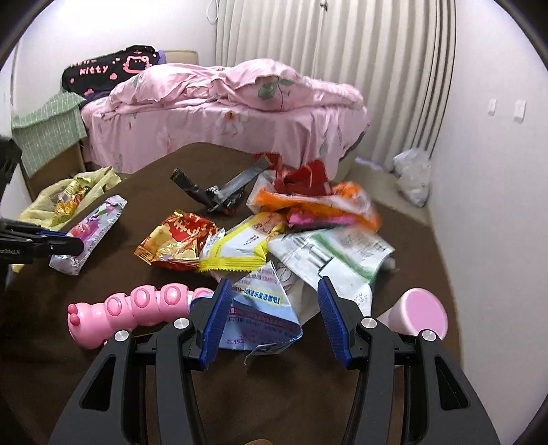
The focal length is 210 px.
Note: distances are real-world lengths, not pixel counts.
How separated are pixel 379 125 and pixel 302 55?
107.4 cm

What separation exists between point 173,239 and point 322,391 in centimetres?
18.0

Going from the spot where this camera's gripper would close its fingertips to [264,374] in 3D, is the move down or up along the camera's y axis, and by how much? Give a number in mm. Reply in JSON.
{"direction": "down", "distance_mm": 69}

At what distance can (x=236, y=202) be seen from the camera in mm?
266

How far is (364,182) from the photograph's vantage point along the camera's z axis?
1.563 m

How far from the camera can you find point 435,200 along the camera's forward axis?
1209mm

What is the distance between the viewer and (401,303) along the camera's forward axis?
12.3 cm

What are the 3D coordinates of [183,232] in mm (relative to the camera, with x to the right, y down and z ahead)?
(-86, 3, 187)

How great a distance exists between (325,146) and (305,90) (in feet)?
0.534

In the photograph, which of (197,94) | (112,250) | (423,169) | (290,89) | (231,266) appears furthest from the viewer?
(423,169)

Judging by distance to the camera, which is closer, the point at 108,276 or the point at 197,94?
the point at 108,276

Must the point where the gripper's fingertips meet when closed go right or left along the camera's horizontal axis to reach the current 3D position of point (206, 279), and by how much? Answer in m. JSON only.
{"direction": "left", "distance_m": 0.062}

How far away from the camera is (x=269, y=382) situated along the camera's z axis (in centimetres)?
12.4

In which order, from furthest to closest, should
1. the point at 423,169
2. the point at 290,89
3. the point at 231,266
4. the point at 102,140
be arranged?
the point at 423,169 > the point at 102,140 > the point at 290,89 > the point at 231,266

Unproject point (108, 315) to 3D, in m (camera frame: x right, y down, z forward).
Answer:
(-0.121, 0.063, 0.110)

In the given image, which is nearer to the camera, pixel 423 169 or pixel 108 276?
pixel 108 276

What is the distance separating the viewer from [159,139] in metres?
0.623

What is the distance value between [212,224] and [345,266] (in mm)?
135

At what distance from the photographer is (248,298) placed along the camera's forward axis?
0.121m

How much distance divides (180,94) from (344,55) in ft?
5.989

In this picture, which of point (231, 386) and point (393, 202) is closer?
point (231, 386)

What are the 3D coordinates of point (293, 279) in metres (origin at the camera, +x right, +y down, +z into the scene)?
(0.013, 0.032, 0.136)

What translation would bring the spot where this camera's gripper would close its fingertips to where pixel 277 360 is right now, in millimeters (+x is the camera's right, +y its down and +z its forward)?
(1, 62, 10)

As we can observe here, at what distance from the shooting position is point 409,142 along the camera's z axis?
161.0 centimetres

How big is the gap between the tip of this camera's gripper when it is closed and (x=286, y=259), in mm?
20

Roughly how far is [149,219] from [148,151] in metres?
0.655

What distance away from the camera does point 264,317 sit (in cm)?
11.5
